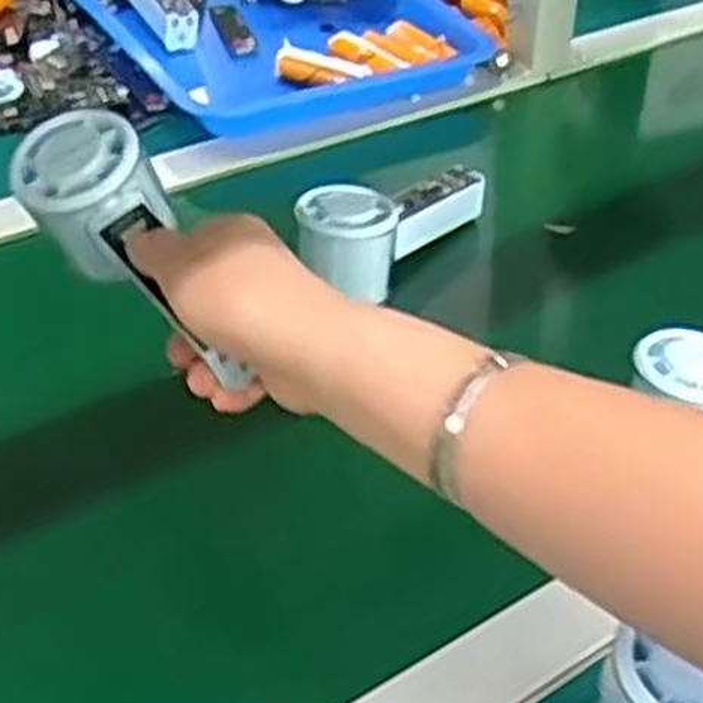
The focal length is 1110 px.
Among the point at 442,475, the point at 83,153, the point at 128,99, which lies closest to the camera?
the point at 442,475

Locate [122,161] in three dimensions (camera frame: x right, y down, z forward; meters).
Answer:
(-0.098, -0.082, 0.505)

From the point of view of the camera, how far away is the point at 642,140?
1149mm

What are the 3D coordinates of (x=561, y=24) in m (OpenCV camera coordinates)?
(0.164, -0.255, 0.868)

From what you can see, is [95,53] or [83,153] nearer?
[83,153]

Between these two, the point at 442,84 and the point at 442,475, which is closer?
the point at 442,475

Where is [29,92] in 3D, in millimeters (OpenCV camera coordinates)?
(-224, -182, 828)

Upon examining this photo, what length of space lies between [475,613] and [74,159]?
296 mm

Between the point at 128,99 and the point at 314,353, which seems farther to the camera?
the point at 128,99

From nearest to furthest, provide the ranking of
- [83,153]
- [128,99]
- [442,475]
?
[442,475] < [83,153] < [128,99]

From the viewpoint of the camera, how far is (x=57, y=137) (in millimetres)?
515

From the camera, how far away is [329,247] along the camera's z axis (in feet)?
2.058

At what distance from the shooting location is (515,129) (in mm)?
931

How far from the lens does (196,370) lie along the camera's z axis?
472 millimetres

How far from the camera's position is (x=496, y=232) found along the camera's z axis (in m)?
1.002

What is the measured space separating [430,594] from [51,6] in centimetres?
62.1

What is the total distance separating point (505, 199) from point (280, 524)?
18.67 inches

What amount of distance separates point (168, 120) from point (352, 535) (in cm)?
37.0

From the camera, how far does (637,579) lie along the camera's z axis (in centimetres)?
33.6

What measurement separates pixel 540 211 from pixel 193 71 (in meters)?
0.318

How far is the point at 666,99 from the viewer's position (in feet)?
3.694

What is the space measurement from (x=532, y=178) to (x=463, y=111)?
0.092 meters

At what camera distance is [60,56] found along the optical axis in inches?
34.36
